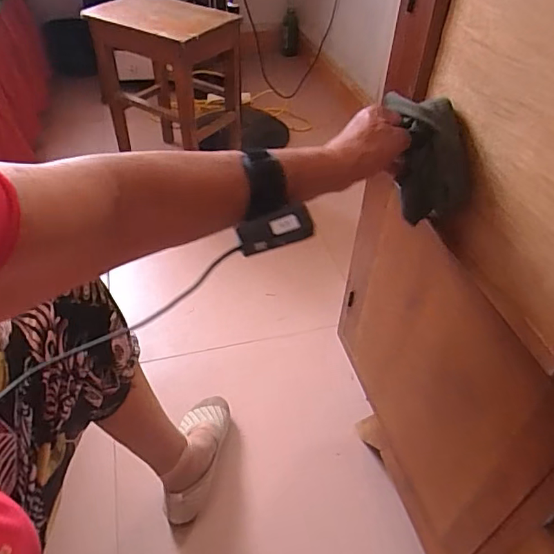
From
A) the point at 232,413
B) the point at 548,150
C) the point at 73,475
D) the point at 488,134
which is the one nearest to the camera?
the point at 548,150

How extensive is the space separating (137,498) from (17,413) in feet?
1.30

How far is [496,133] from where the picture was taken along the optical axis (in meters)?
0.47

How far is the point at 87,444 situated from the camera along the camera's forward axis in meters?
0.89

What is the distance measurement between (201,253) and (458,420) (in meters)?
0.75

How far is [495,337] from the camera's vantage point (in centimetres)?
52.1

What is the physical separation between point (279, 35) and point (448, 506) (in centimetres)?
221.2

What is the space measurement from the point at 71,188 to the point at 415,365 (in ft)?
1.78

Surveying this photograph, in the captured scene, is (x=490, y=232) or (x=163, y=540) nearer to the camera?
(x=490, y=232)

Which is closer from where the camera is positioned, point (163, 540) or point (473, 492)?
point (473, 492)

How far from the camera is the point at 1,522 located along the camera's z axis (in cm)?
30.9

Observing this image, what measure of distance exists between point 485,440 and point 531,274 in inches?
8.73

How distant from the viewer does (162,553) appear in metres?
0.80

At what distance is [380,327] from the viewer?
777mm

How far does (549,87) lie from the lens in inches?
16.03

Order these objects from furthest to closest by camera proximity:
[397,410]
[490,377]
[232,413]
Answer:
[232,413] → [397,410] → [490,377]

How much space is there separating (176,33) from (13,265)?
107.7 cm

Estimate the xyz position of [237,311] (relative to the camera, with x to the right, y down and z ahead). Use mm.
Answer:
(-96, 84, 1188)

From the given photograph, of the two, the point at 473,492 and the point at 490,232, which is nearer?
the point at 490,232

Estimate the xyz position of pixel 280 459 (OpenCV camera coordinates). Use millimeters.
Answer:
(7, 355, 950)

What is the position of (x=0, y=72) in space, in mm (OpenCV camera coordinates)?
(-836, -618, 1476)

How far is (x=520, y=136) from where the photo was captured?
0.44 metres

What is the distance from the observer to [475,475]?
59.7 centimetres
